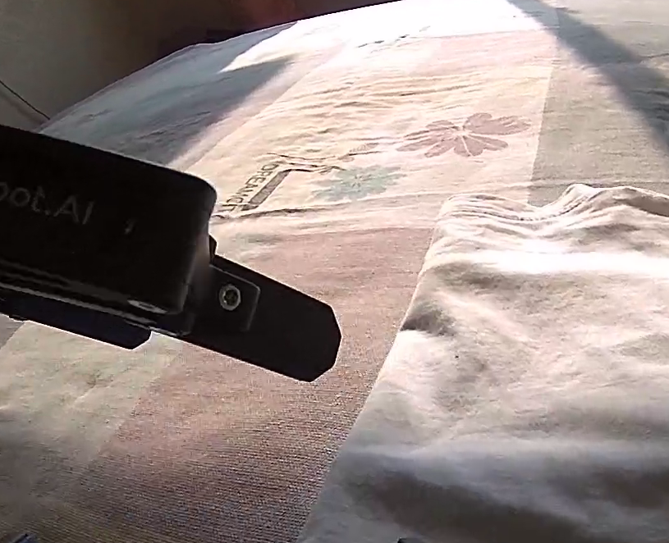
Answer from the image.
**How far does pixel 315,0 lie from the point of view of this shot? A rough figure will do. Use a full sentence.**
Pixel 315,0 is at a depth of 2579mm.

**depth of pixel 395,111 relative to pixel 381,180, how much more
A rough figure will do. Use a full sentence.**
The distance from the camera to pixel 395,111 exceeds that to pixel 381,180 by 140mm.

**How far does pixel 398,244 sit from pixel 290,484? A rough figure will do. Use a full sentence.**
The straight-line distance between pixel 290,484 and pixel 398,244 is 181mm.

